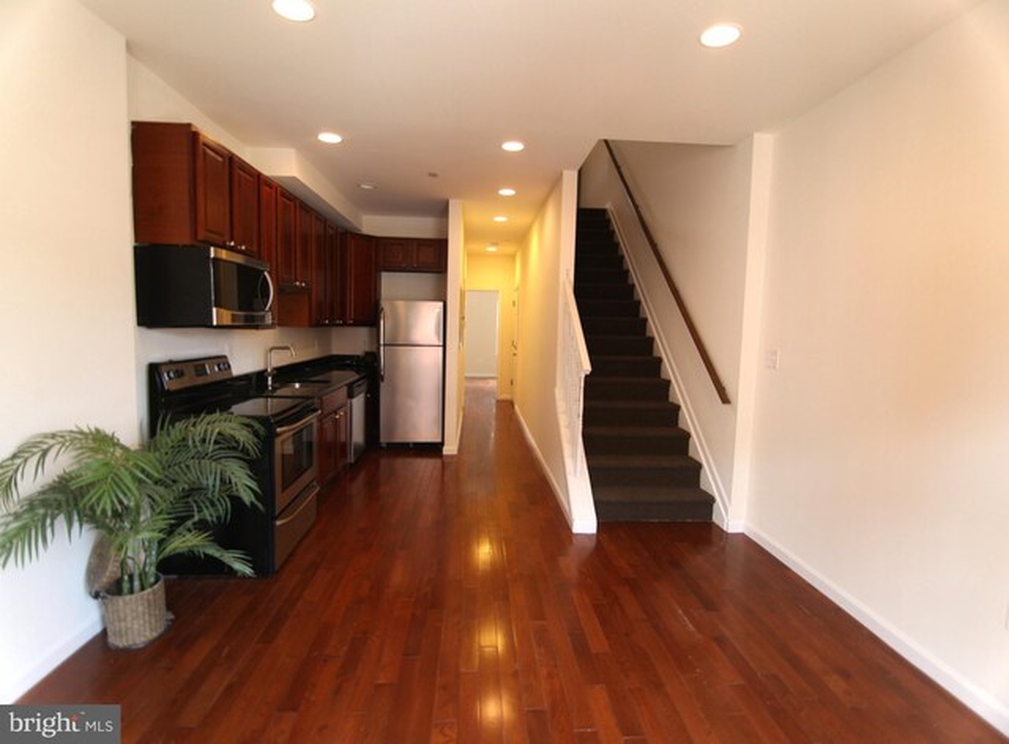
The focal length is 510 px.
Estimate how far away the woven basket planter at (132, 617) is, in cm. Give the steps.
Edge pixels: (104, 629), (172, 614)
Physical size ~ 28.4 cm
Apparent size = sqrt((172 - 104)**2 + (629 - 614)**2) = 70 px
Depth = focal length * physical size / apparent size = 510 * 28.4 / 70 = 206.9 cm
